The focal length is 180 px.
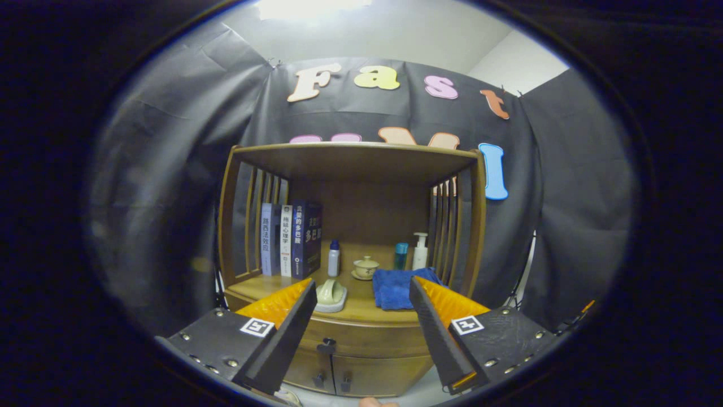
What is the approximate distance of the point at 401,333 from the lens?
0.280m

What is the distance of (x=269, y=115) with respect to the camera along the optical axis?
73.9 cm

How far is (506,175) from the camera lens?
26.63 inches

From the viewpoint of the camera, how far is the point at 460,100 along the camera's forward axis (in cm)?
73.2

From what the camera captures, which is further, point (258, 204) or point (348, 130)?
point (348, 130)

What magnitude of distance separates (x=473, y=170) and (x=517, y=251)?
68.3 centimetres

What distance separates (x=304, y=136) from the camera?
72.2cm

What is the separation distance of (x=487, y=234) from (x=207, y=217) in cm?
121.0

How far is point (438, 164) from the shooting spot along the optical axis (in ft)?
1.239

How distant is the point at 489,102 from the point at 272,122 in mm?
1238

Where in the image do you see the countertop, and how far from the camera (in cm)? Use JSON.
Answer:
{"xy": [356, 308], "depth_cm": 35.6}

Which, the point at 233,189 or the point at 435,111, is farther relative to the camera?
the point at 435,111

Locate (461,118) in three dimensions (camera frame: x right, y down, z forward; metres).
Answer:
(0.468, -0.520, 0.716)

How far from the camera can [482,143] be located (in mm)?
697

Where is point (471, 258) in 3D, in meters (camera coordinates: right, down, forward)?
(0.198, 0.101, 0.297)

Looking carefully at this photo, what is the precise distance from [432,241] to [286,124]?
2.803ft

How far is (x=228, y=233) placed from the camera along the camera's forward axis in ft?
1.131

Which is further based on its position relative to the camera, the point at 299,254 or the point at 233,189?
the point at 299,254
